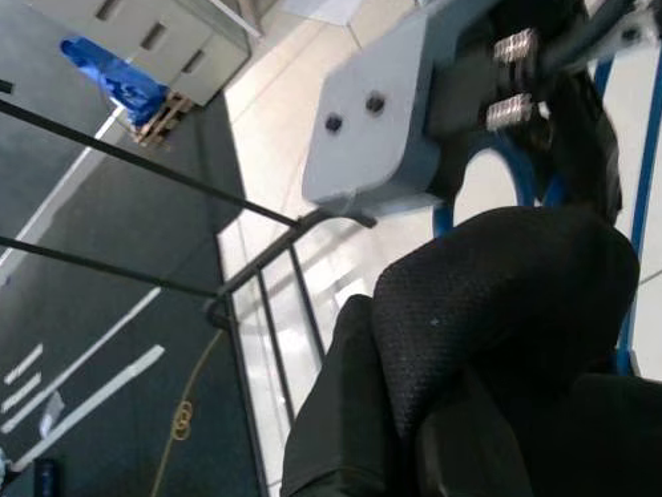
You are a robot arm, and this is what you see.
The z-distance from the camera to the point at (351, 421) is 2.6 inches.
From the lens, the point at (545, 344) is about 3.6 inches away.
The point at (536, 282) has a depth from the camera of 3.0 inches.
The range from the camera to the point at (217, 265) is 57.0 inches.
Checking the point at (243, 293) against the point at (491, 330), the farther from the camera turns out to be the point at (243, 293).
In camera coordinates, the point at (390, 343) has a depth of 2.8 inches.
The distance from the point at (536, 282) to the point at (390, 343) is 0.9 inches.
